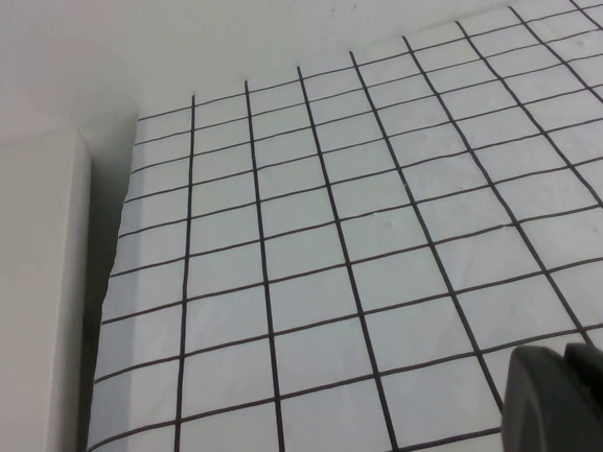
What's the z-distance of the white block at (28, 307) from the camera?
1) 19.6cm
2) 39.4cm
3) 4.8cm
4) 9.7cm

2

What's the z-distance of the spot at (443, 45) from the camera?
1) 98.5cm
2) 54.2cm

2

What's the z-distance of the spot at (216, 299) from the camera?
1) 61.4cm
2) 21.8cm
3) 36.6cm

3

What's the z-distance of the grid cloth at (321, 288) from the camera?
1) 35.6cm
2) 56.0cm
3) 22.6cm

1

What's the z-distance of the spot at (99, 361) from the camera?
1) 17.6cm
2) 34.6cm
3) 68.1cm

2

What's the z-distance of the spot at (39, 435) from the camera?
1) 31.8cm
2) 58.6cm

1

